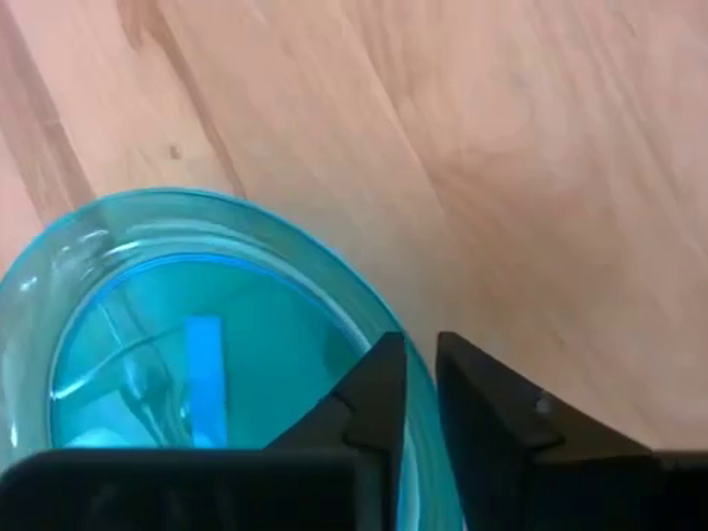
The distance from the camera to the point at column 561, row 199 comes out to 10.7 cm.
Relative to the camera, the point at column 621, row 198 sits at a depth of 10.3 cm.
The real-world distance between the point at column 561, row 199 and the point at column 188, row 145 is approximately 10.2 cm.
